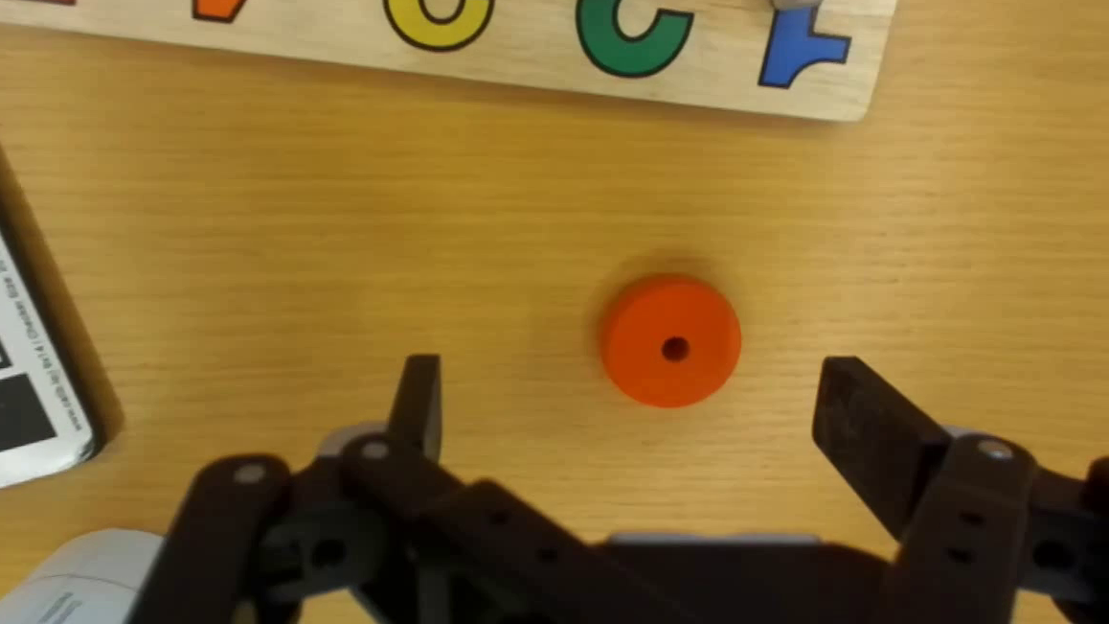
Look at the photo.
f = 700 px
Prompt: The numbered peg board located at [502, 16] is the destination. Which way should the orange disc be pushed: left or right?
[1] left
[2] right
Response: [1]

Prompt: Does the orange disc have a width smaller than 7.5 cm?
[1] Yes
[2] No
Response: [1]

Prompt: Regarding the picture, is the orange disc down or up from the numbered peg board located at [502, 16]?
[1] up
[2] down
Response: [2]

